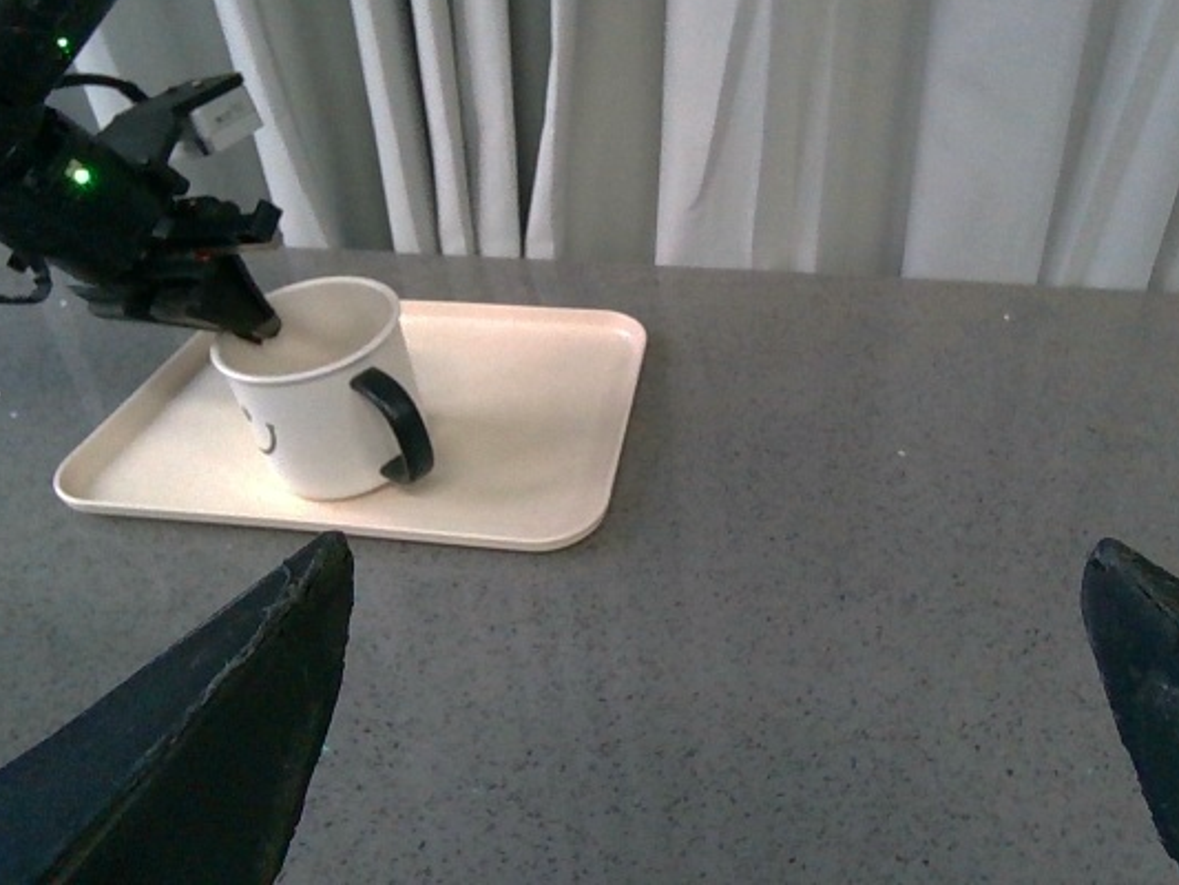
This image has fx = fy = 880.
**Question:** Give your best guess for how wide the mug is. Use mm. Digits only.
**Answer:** 82

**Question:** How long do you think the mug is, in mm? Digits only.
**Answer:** 119

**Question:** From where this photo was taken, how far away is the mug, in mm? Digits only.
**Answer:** 413

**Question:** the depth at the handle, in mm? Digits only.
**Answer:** 418

